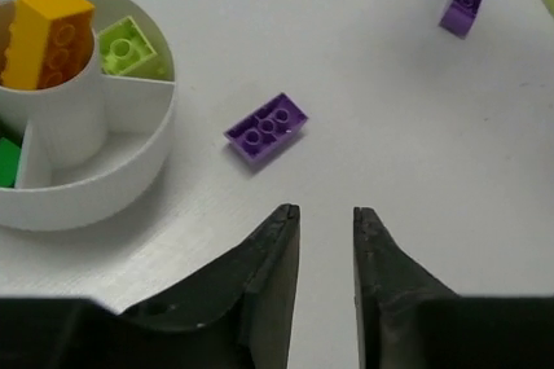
Facing the lens head-on, would the orange-yellow brick at pixel [47, 35] be off to your right or left? Format: JSON
Answer: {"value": "right"}
Asked which side of the lime green brick at pixel [131, 48] the orange-yellow brick at pixel [47, 35] is on, which answer would be a lie, right or left? Format: JSON
Answer: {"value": "right"}
If air were blown at the lime green brick at pixel [131, 48] from the outside inward toward the photo's middle, which way would the lime green brick at pixel [131, 48] be pushed, left or right? Format: JSON
Answer: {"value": "right"}
